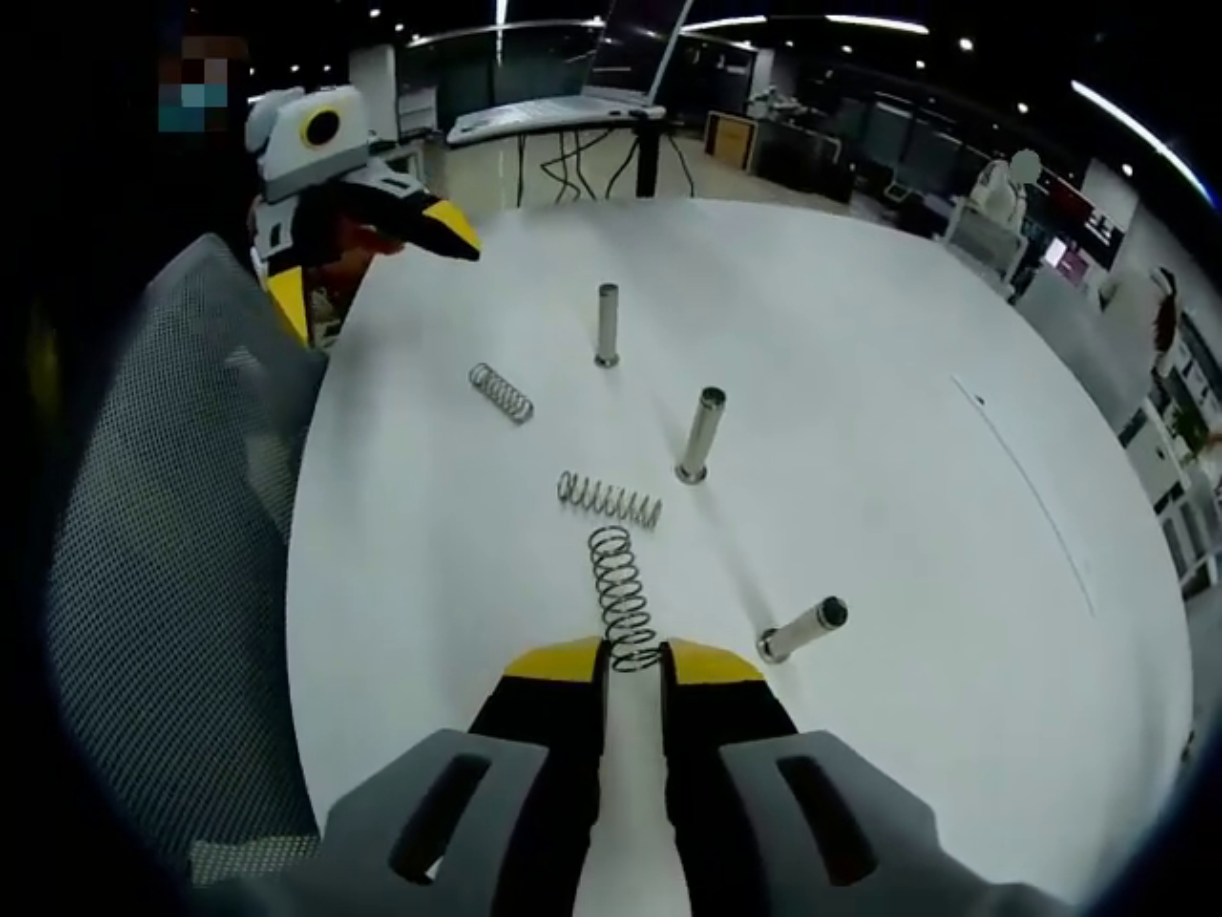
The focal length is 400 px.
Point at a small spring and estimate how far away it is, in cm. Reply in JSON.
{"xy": [613, 501], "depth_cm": 20.7}
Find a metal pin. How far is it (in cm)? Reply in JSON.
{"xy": [690, 469], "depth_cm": 21.2}
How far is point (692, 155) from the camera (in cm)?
415.8
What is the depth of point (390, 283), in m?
0.34
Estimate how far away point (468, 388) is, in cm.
25.3
